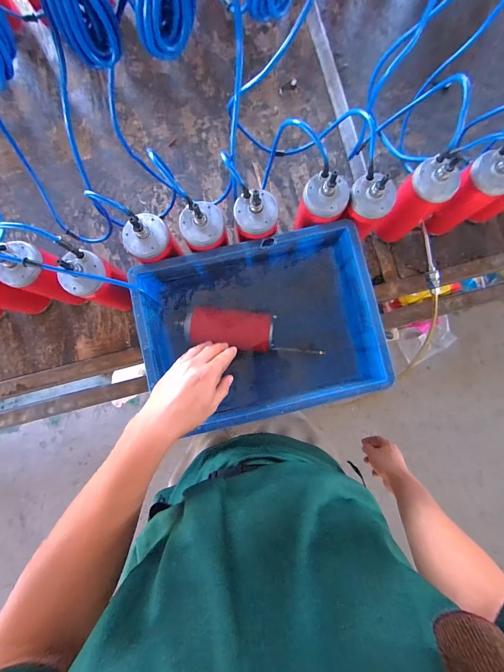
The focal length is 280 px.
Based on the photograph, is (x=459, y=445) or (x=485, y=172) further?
(x=459, y=445)

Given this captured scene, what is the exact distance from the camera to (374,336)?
0.47m

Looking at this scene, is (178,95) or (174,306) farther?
(178,95)

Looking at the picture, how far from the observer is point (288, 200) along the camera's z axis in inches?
24.88

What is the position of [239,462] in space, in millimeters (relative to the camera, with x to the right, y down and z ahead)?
(-20, 196, 430)

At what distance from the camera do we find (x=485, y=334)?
1.31 meters

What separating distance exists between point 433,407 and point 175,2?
1.56 meters

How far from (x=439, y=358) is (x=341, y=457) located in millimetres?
667

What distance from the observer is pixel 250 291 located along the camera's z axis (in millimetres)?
539

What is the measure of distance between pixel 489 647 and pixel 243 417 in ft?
1.10

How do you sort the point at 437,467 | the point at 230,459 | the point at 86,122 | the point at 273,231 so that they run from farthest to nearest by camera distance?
the point at 437,467
the point at 86,122
the point at 273,231
the point at 230,459

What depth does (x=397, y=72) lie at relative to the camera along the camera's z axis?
61.8cm

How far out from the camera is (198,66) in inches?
24.89

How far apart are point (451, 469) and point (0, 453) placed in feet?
6.82

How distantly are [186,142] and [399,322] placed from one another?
625 millimetres

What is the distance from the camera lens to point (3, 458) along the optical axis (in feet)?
4.19

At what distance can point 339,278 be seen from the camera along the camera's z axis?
0.55 metres

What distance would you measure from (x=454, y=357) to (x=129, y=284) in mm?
1472

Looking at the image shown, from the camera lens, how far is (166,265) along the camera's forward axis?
1.597ft

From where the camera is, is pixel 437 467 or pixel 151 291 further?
pixel 437 467

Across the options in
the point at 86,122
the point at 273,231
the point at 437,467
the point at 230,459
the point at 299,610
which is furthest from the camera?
the point at 437,467

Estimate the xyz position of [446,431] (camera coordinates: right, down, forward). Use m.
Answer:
(0.915, 0.448, 1.306)

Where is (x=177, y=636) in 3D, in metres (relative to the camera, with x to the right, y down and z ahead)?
(-0.049, 0.198, 0.183)
